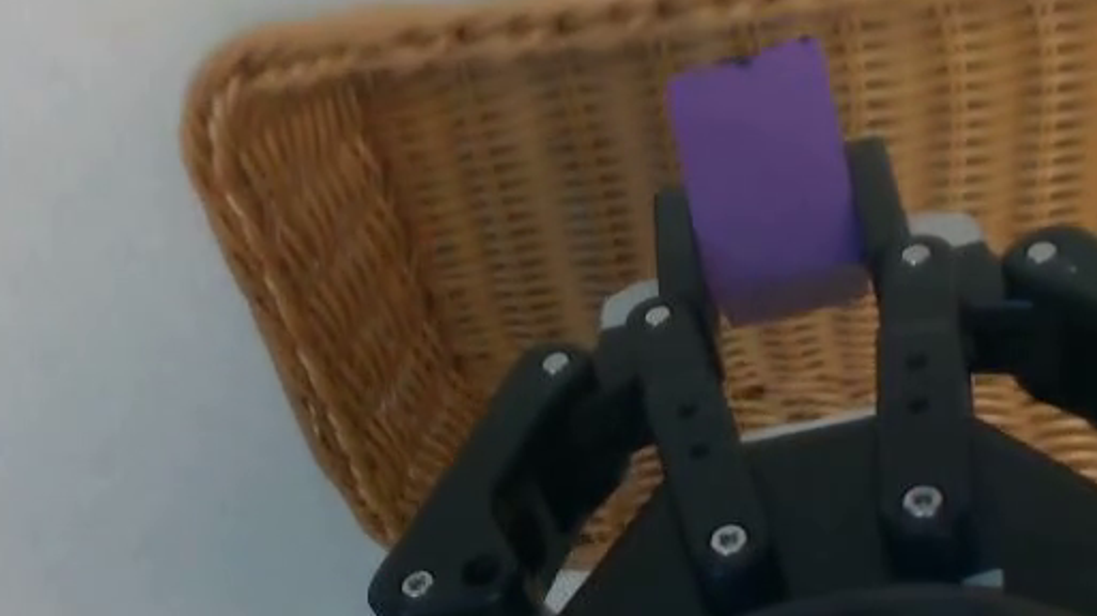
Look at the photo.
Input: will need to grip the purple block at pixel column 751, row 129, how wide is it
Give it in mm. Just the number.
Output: 25
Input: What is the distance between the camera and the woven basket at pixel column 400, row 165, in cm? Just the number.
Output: 38.3
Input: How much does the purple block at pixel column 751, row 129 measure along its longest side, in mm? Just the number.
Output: 40
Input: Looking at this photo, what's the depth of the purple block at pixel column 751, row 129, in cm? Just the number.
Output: 20.4
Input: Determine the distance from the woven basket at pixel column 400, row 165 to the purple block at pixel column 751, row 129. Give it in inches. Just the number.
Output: 7.8
